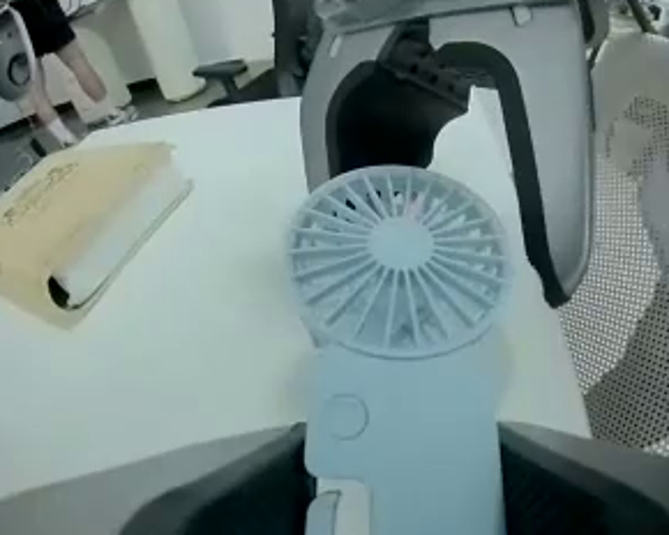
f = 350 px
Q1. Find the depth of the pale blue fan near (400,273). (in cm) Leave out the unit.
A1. 9.7

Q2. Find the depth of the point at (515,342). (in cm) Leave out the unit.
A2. 16.0

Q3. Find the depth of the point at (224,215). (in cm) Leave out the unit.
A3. 27.5

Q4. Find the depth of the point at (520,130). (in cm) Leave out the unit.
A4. 9.0

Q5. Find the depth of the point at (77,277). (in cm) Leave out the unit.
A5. 22.0

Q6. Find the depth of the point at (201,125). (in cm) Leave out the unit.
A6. 41.5

